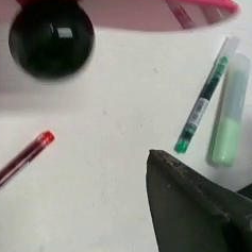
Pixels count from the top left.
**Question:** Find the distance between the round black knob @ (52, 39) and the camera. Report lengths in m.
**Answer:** around 0.136 metres

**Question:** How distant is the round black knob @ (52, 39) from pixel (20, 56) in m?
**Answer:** around 0.014 metres

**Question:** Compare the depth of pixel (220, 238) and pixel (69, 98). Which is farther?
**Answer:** pixel (69, 98)

